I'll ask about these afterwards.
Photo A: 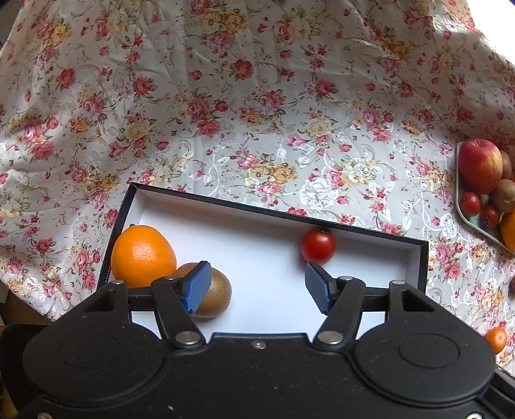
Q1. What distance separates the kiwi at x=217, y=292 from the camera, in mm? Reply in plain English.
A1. The camera is separated from the kiwi at x=217, y=292 by 203 mm.

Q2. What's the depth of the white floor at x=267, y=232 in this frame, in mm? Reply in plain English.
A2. The white floor at x=267, y=232 has a depth from the camera of 254 mm.

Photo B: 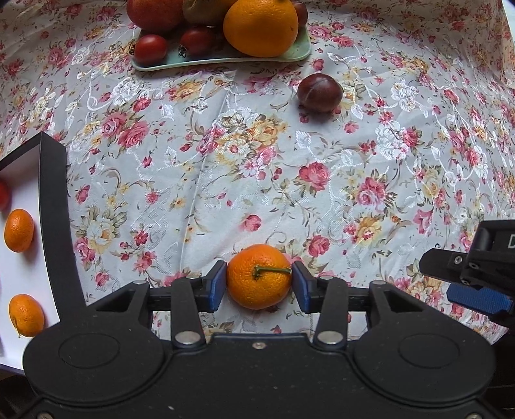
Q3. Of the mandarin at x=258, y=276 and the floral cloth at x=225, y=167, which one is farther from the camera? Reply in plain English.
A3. Comparing how far the floral cloth at x=225, y=167 and the mandarin at x=258, y=276 are from the camera, the farther is the floral cloth.

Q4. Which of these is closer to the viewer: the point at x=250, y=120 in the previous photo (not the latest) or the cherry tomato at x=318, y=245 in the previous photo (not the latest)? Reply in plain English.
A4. Weighing the point at x=250, y=120 in the previous photo (not the latest) against the cherry tomato at x=318, y=245 in the previous photo (not the latest) for camera distance, the nearer is the cherry tomato at x=318, y=245 in the previous photo (not the latest).

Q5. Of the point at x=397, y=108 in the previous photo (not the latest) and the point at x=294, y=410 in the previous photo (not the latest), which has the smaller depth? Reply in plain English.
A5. From the camera's viewpoint, the closer of the point at x=397, y=108 in the previous photo (not the latest) and the point at x=294, y=410 in the previous photo (not the latest) is the point at x=294, y=410 in the previous photo (not the latest).

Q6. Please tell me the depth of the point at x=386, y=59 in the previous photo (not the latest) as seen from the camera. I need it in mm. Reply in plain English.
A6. The camera is separated from the point at x=386, y=59 in the previous photo (not the latest) by 243 mm.

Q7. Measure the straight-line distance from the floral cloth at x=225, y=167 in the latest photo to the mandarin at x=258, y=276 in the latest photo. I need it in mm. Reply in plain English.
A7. Taking depth into account, the floral cloth at x=225, y=167 in the latest photo and the mandarin at x=258, y=276 in the latest photo are 90 mm apart.

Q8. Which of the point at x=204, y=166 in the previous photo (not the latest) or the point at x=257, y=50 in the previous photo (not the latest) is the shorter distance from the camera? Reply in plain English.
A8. Of the point at x=204, y=166 in the previous photo (not the latest) and the point at x=257, y=50 in the previous photo (not the latest), the shallower in depth is the point at x=257, y=50 in the previous photo (not the latest).

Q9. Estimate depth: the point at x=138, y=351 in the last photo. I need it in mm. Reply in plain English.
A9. The distance from the camera to the point at x=138, y=351 in the last photo is 50 mm.

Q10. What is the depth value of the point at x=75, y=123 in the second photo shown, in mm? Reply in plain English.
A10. The point at x=75, y=123 in the second photo shown has a depth from the camera of 186 mm.

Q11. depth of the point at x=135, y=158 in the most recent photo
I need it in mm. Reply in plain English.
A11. The estimated depth of the point at x=135, y=158 in the most recent photo from the camera is 182 mm.

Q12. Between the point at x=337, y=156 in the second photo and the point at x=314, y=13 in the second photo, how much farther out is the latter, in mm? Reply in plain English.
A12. Subtracting the depth of the point at x=337, y=156 in the second photo from that of the point at x=314, y=13 in the second photo gives 38 mm.

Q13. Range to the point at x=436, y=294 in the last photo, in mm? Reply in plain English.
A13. The estimated depth of the point at x=436, y=294 in the last photo from the camera is 174 mm.

